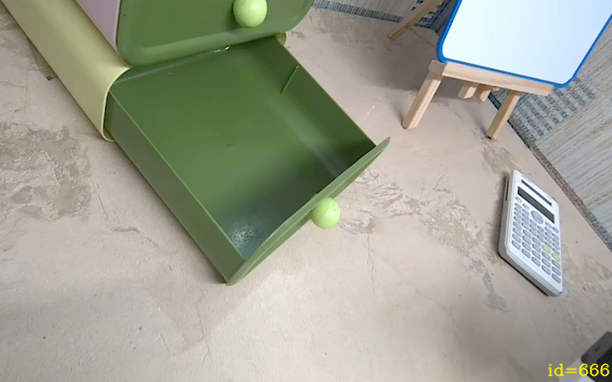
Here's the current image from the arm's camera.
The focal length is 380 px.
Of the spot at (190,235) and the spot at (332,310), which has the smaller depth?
spot at (190,235)

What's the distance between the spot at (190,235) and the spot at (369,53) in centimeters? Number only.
44.4

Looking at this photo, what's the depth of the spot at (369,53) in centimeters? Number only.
60.5

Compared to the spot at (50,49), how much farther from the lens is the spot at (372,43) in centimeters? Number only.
36.1

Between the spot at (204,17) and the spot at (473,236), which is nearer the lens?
spot at (204,17)

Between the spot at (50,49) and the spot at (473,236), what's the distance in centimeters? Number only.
45.0

